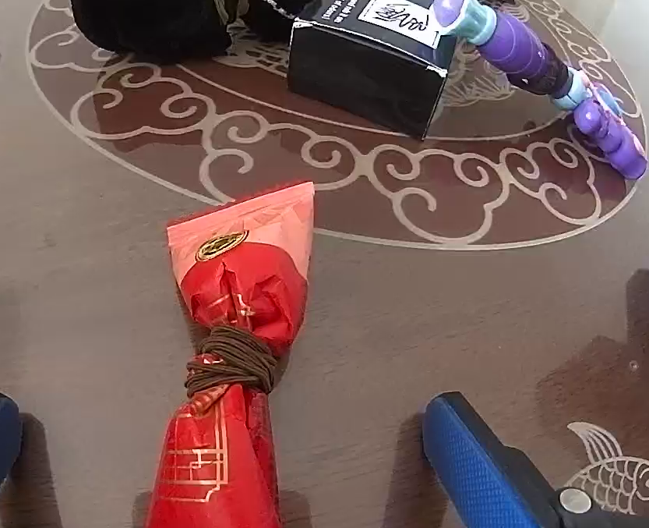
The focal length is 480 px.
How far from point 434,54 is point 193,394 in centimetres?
13.3

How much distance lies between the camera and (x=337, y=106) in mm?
177

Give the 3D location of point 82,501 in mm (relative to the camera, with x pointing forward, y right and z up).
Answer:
(92, -54, -56)

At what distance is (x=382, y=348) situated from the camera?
128 mm

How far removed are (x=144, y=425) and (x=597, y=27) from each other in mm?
395

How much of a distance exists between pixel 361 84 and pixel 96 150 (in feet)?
0.32

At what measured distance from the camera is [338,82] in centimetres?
16.7

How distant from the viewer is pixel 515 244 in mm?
158

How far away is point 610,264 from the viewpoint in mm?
163

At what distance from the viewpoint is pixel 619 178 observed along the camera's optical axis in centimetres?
19.4

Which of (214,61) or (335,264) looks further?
(214,61)

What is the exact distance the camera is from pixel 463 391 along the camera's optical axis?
4.96 inches

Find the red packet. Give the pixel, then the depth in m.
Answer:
[223,468], 0.080 m

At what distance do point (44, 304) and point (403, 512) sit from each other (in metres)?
0.11

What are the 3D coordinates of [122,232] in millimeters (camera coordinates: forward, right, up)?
(133, -59, 10)

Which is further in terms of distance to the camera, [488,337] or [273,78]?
[273,78]

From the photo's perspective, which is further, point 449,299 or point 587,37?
point 587,37

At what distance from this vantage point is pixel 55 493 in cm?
9.1
